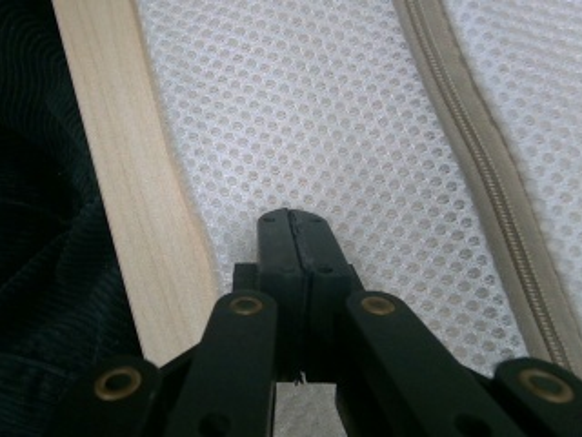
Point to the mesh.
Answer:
(341, 137)

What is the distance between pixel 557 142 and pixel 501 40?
0.106 feet

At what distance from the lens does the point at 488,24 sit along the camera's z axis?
117mm

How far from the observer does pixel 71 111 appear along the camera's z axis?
0.460ft

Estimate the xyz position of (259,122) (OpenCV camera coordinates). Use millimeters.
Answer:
(-10, -29, 118)

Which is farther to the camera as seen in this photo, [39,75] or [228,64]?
[39,75]

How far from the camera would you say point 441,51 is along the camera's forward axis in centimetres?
11.7

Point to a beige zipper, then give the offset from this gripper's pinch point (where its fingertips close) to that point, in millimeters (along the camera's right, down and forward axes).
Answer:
(488,182), offset (55, -16, -1)

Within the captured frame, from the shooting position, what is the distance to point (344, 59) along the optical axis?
0.388 feet

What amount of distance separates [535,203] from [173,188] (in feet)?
0.328

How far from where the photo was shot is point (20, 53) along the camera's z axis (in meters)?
0.142

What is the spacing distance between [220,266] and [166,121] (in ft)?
0.159

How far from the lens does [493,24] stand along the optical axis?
0.117m

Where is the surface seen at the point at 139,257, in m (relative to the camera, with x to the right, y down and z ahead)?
(-0.046, 0.012, 0.115)

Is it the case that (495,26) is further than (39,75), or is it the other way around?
(39,75)

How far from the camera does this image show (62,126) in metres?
0.148

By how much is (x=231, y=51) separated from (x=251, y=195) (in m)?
0.046

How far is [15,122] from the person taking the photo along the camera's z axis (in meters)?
0.154
